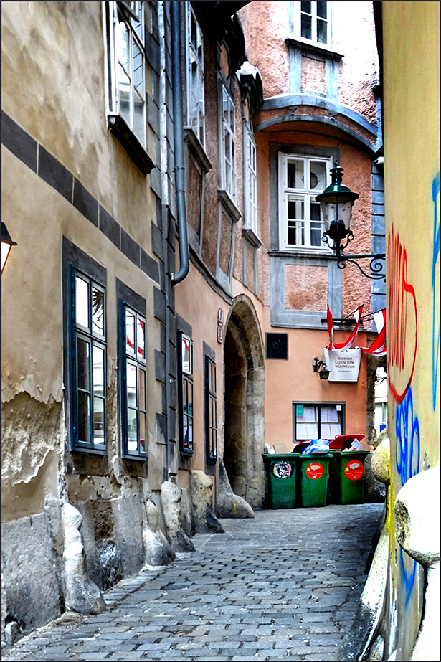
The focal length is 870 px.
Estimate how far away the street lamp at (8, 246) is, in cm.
427.0
